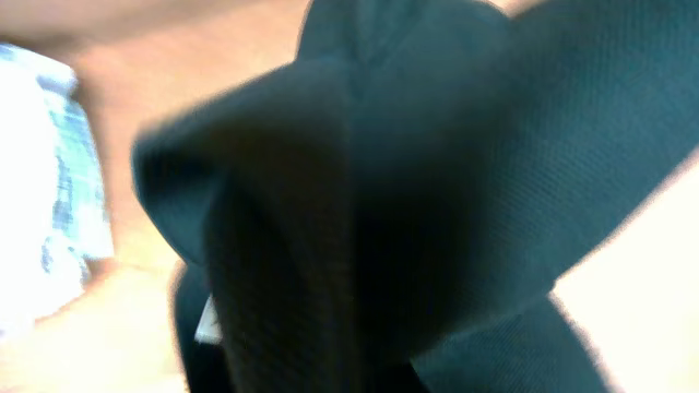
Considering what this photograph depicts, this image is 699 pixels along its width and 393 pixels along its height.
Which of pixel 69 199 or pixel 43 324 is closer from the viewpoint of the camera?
pixel 69 199

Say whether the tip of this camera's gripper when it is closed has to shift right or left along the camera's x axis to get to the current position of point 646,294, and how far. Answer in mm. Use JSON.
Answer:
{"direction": "right", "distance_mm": 298}

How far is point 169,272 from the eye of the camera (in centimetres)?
38.0

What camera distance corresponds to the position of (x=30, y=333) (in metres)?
0.382

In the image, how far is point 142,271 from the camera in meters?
0.381

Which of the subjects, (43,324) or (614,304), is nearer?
(614,304)

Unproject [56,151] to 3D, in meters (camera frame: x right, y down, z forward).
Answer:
(-0.262, -0.041, 0.312)

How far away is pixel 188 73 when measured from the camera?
394 millimetres

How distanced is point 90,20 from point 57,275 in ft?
0.793

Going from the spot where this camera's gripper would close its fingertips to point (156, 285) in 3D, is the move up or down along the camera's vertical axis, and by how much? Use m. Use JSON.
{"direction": "down", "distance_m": 0.061}

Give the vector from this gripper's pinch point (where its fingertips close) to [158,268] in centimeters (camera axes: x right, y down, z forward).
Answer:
(-20.6, 4.3, 28.5)

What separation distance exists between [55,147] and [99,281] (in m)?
0.153

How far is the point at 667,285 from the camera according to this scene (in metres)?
0.353

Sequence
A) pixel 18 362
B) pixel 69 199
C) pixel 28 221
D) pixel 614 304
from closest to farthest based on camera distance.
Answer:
pixel 28 221, pixel 69 199, pixel 614 304, pixel 18 362

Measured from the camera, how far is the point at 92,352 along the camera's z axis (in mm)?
378

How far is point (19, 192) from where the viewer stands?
298mm

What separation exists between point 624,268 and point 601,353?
8.9cm

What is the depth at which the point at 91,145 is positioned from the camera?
0.356m

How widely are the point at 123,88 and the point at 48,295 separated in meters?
0.228

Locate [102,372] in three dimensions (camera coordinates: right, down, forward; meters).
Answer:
(-0.266, 0.188, 0.376)

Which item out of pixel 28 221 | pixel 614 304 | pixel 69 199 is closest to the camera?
pixel 28 221

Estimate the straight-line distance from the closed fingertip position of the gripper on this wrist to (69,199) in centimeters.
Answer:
33.9

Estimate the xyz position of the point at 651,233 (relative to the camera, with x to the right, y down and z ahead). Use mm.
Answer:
(306, 37, 357)

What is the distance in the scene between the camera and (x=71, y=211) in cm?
31.8

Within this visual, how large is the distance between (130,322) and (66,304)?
76mm

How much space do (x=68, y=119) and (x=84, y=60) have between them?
0.113m

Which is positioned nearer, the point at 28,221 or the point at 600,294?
the point at 28,221
